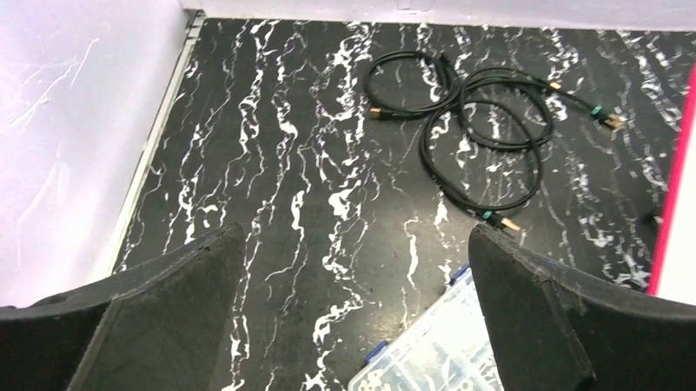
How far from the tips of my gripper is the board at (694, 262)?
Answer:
33.6 cm.
